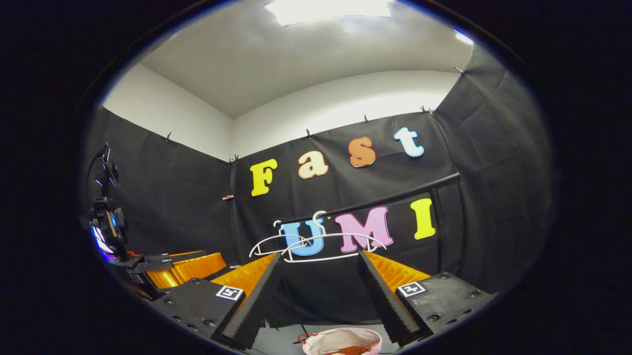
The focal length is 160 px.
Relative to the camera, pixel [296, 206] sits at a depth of 113.9 cm.
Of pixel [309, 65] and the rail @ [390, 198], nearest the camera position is the rail @ [390, 198].
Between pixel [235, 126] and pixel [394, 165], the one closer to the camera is pixel [394, 165].
